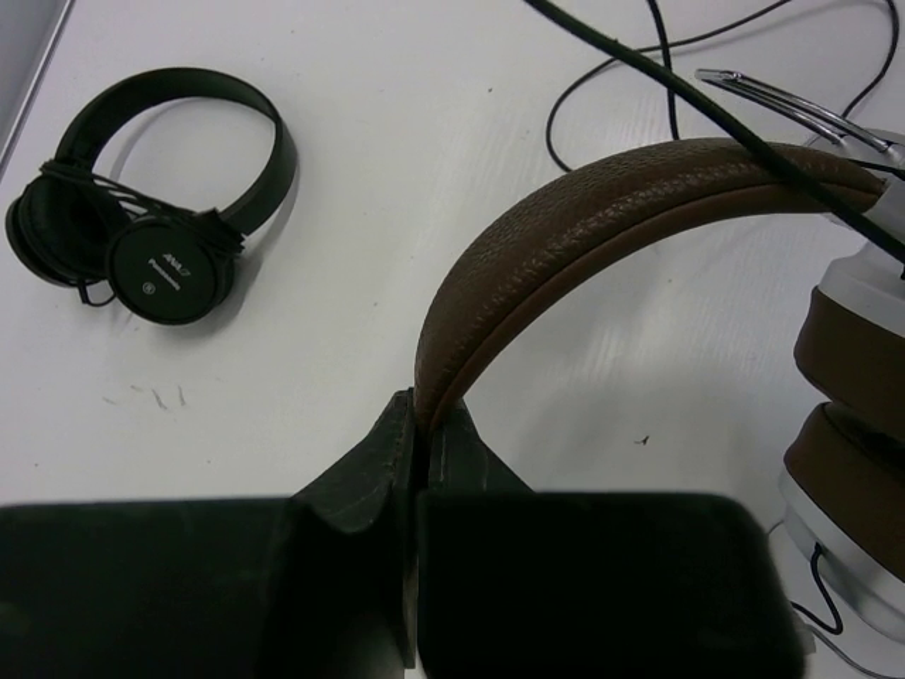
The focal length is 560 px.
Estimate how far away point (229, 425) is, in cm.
34.3
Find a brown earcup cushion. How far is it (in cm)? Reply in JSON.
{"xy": [853, 360], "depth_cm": 13.7}
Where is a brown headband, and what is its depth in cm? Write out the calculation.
Pixel: (632, 198)
Edge pixels: (418, 347), (753, 160)
Size in pixels = sqrt((753 - 418)**2 + (347 - 160)**2) = 384 px
Real size ~ 7.4 cm
Depth = focal length * real size / size in pixels = 560 * 7.4 / 384 = 10.8 cm
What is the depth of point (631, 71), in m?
0.317
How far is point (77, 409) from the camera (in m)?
0.375
